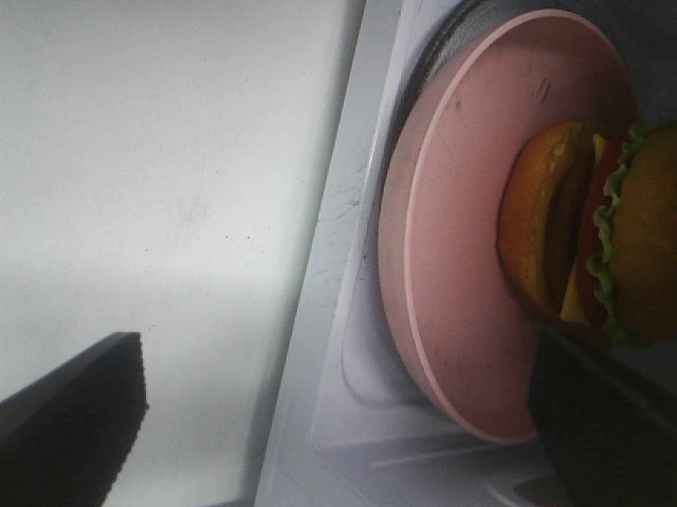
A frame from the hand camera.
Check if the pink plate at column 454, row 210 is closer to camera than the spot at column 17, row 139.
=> No
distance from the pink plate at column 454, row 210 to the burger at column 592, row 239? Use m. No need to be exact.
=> 0.06
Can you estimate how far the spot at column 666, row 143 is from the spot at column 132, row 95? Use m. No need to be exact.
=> 0.22
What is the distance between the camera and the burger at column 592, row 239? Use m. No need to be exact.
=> 0.24
